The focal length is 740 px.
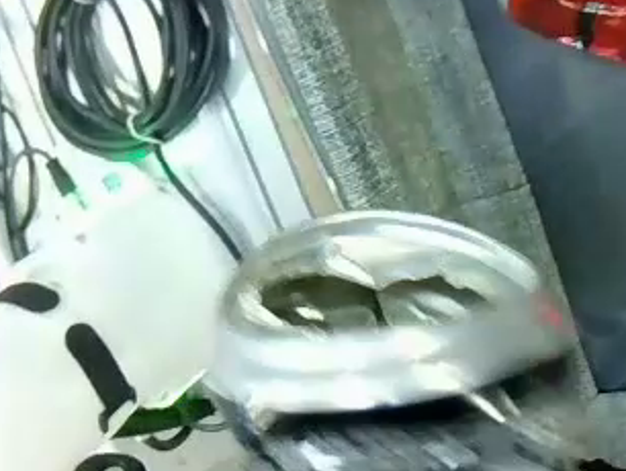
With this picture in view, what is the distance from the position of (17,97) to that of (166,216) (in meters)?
0.181

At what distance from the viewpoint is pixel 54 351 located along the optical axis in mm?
407

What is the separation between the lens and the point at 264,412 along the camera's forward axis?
0.374 feet

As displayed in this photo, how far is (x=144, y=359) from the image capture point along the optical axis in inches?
18.27

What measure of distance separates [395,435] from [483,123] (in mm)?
190

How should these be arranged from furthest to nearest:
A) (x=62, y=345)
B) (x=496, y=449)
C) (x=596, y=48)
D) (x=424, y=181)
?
(x=62, y=345)
(x=424, y=181)
(x=596, y=48)
(x=496, y=449)

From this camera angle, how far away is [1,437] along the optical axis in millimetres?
365

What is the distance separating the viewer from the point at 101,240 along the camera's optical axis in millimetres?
478

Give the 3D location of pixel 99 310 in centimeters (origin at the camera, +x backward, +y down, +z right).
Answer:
(-44.1, 4.6, -13.1)

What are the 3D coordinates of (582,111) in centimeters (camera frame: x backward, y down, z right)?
(-25.7, -4.5, 9.8)

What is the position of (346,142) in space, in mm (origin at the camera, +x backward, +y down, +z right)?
(-225, -28, 10)

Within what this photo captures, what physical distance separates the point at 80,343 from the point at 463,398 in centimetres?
35.5

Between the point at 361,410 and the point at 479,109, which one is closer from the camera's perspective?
the point at 361,410

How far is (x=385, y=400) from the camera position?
0.350 ft

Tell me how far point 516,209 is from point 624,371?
3.39 inches

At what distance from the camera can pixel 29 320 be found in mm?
414

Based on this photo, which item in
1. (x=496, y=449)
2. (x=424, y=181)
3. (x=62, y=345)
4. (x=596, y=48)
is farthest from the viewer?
(x=62, y=345)

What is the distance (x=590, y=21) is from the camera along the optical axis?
0.673 ft

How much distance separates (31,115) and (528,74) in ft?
1.433

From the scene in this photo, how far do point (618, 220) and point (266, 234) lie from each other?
0.995 ft

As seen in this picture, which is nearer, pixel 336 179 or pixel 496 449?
pixel 496 449

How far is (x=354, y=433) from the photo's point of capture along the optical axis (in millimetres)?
109
